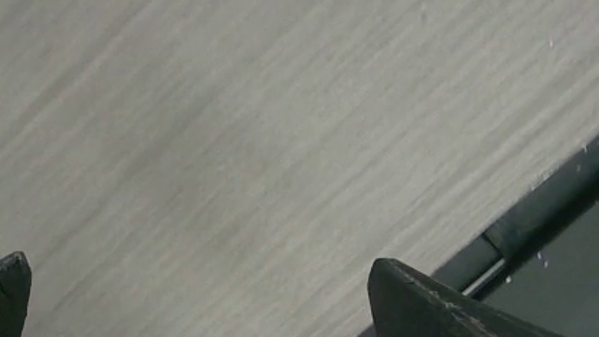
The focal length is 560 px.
the black base strip at (561, 208) side relative to gripper (left/right):
Right.
TCP to the black base strip at (561, 208) along tool axis:
0.121m.
